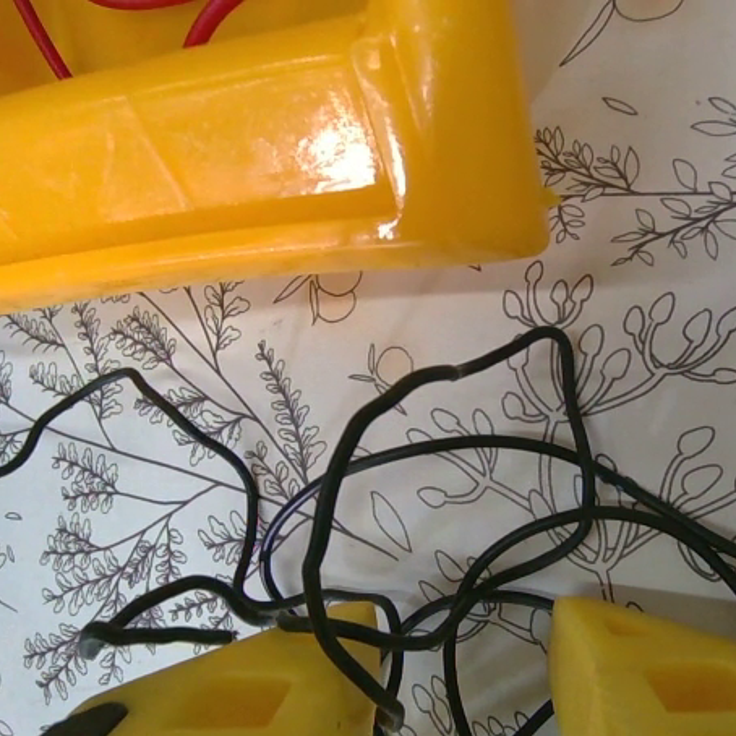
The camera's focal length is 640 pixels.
[request] lateral/vertical alignment correction for the yellow bin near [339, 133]
[reply] left: 0.014 m; up: 0.068 m
[request] Can you tell how far the yellow bin is from the camera?
[reply] 0.065 m
